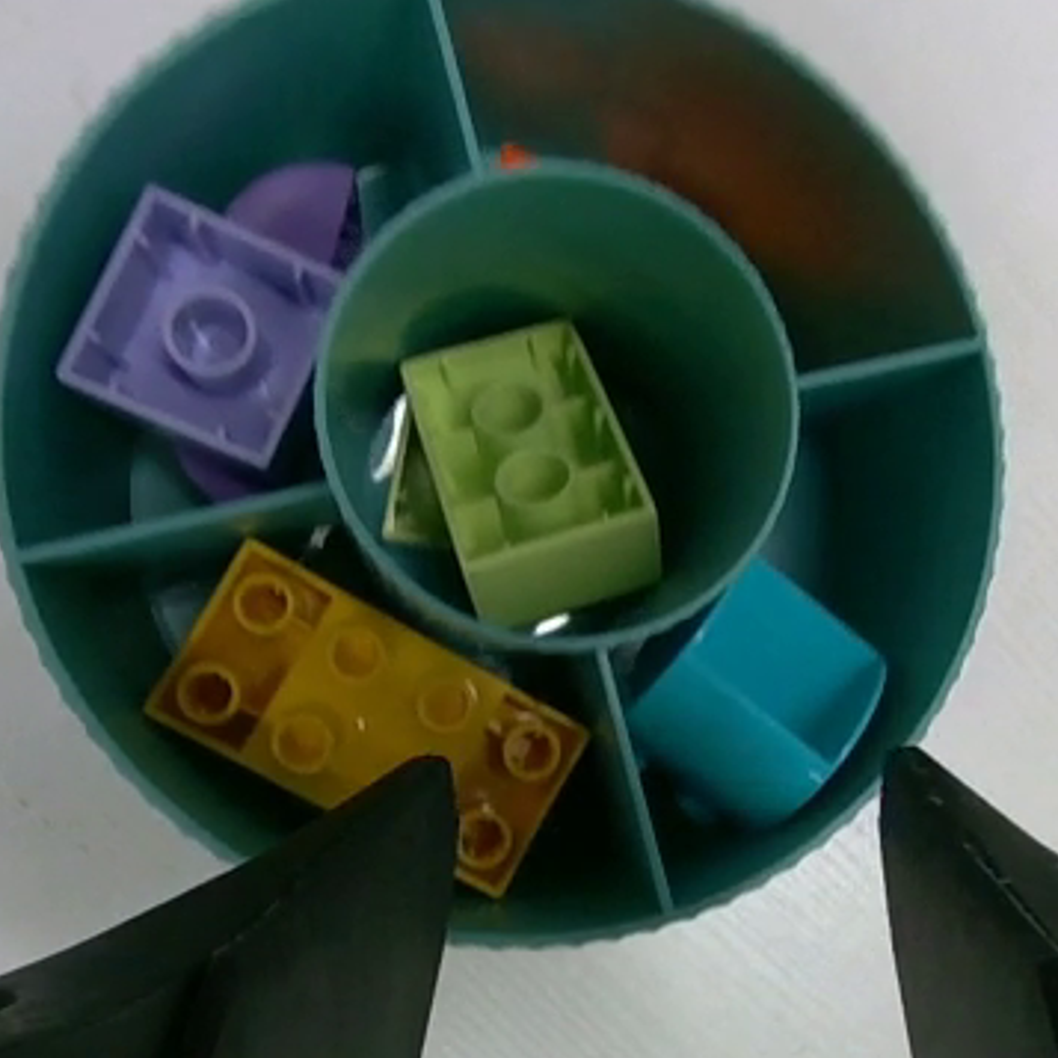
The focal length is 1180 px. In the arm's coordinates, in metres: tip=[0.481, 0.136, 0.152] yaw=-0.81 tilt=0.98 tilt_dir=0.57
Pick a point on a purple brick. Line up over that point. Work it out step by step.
Purple brick: pixel (200, 330)
Going straight down, the gripper lands at: (621, 771)
Gap right in the picture: about -0.062 m
Gap up in the picture: about 0.066 m
Picture right, in the arm's axes = (cos(yaw), sin(yaw)) = (cos(-0.81), sin(-0.81)) = (0.689, -0.724)
Picture up, in the arm's axes = (-sin(yaw), cos(yaw)) = (0.724, 0.689)
Move = gap right * picture right + gap up * picture up = -0.062 * (0.689, -0.724) + 0.066 * (0.724, 0.689) = (0.005, 0.090) m
Target = tip + move = (0.481, 0.136) + (0.005, 0.090) = (0.486, 0.226) m
Distance to move = sqrt(0.005^2 + 0.090^2) = 0.090 m
Already lined up (within 0.02 m)? 0.090 >= 0.02, so no
